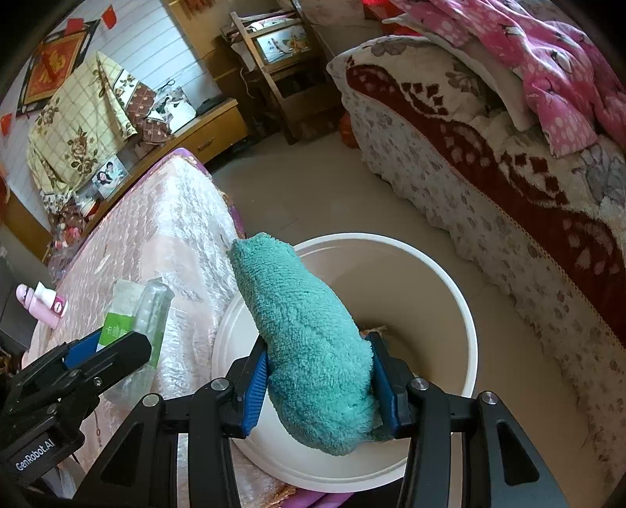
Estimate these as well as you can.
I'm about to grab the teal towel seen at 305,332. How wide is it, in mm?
I'd estimate 39 millimeters.

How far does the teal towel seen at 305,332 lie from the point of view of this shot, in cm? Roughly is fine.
Depth: 9 centimeters.

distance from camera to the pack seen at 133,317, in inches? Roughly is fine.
I'd estimate 4 inches.

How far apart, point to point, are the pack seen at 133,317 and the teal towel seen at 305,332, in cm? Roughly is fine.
~10 centimeters

